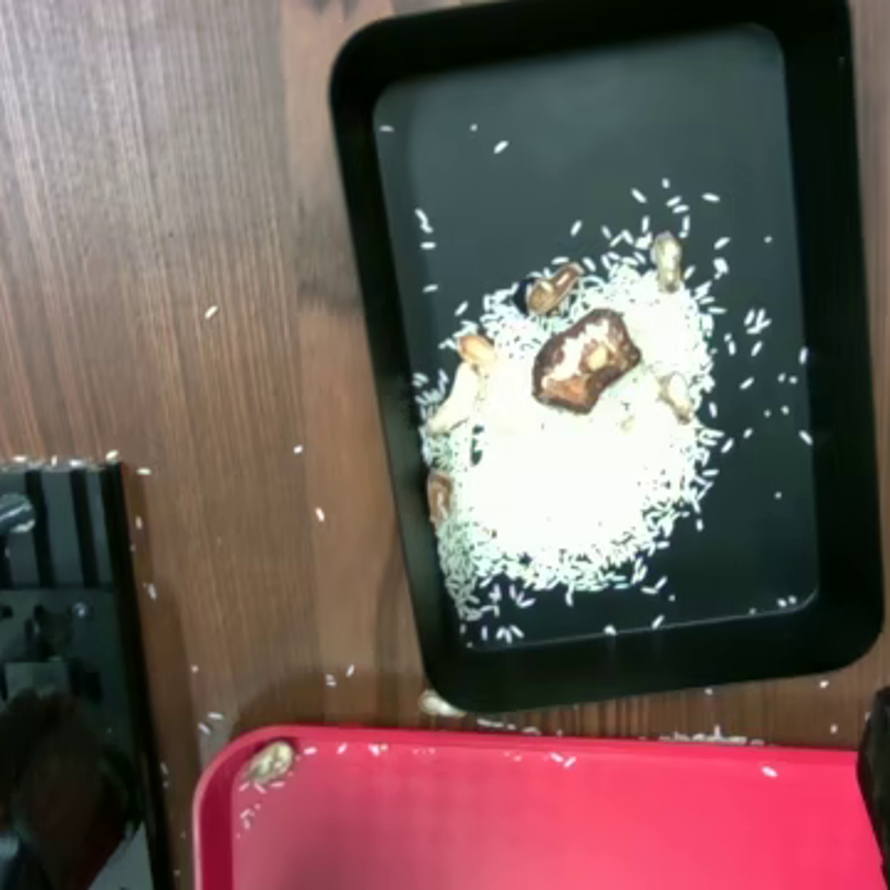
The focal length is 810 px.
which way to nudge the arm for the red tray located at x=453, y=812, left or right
left
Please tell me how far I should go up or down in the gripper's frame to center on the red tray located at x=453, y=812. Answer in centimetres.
down: 25.0 centimetres
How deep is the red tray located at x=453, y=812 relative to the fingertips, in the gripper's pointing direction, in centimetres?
19.3 centimetres
